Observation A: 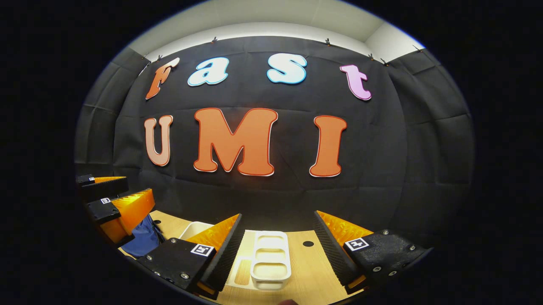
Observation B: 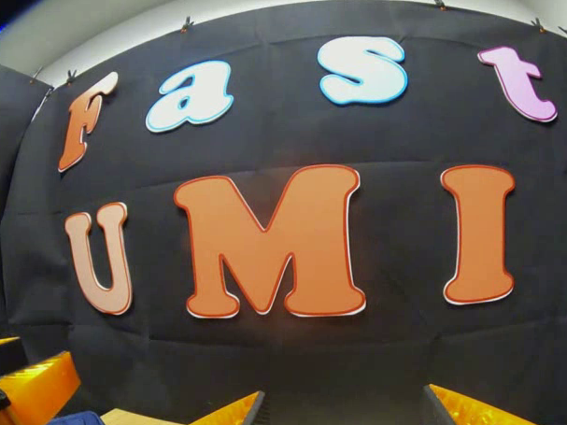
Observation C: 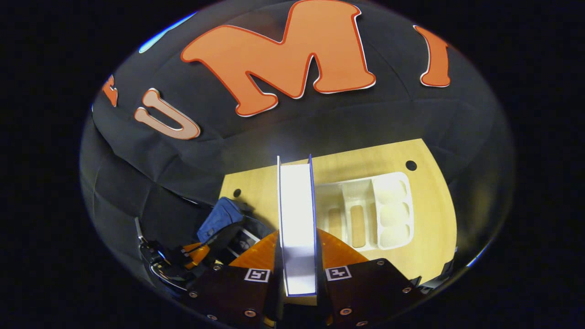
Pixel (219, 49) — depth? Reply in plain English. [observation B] I'd say 65.0 centimeters.
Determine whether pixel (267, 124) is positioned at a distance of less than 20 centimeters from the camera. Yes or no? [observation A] No
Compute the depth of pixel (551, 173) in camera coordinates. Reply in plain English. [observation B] The depth is 43.2 centimeters.
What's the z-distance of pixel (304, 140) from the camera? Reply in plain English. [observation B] Roughly 55.3 centimeters.
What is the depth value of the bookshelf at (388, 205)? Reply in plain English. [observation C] It's 31.3 centimeters away.
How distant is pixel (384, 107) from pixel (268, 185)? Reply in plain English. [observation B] Straight line: 27.7 centimeters.
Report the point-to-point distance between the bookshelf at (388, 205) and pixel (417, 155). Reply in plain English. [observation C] It's about 39.9 centimeters.
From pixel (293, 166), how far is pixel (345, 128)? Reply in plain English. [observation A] Just about 30.2 centimeters.
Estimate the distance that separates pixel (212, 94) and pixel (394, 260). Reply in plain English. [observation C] Best guess: 80.1 centimeters.
